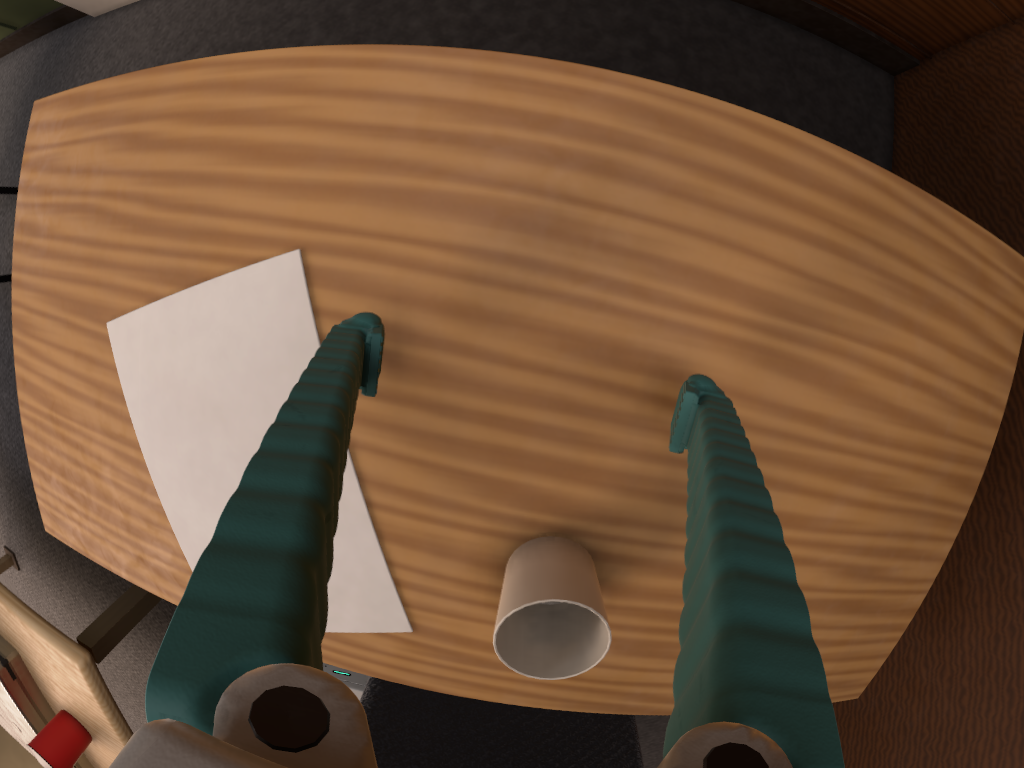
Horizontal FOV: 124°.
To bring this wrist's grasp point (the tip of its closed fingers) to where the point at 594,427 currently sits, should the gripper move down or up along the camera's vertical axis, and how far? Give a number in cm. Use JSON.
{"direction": "down", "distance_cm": 3.7}

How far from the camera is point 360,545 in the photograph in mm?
387

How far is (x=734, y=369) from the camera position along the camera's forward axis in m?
0.337

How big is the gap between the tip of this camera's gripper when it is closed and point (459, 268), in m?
0.096

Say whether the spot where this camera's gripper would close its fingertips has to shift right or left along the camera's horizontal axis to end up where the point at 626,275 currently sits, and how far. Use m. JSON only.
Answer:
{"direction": "right", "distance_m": 0.070}

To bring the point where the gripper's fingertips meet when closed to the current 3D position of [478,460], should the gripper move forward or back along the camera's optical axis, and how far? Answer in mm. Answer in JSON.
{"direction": "forward", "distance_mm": 62}

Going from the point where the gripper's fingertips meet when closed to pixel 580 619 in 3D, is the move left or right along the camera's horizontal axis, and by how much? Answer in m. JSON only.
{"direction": "right", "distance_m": 0.045}

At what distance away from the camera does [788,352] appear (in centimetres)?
33.1

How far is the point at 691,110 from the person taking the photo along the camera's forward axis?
292 mm

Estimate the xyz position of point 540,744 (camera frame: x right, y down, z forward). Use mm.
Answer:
(42, 534, 561)

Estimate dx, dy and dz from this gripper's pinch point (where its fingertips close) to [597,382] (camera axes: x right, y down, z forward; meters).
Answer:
(0.051, 0.003, 0.042)

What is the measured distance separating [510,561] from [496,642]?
0.255 feet

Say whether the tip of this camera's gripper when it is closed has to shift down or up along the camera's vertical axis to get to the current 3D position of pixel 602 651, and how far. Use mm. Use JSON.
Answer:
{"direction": "down", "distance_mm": 199}

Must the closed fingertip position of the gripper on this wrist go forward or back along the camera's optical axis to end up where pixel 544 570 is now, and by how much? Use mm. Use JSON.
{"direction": "forward", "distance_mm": 22}

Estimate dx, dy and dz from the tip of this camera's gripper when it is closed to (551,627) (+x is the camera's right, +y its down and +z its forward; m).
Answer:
(0.021, 0.209, 0.060)

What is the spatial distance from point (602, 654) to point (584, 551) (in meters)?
0.090

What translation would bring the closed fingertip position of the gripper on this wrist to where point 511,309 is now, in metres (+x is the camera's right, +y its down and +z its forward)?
(-0.012, -0.049, 0.033)

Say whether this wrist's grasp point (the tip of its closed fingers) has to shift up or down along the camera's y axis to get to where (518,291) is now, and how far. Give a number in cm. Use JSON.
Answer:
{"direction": "up", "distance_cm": 6.1}

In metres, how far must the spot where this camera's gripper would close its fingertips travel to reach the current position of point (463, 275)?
0.091

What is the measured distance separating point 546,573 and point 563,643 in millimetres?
78
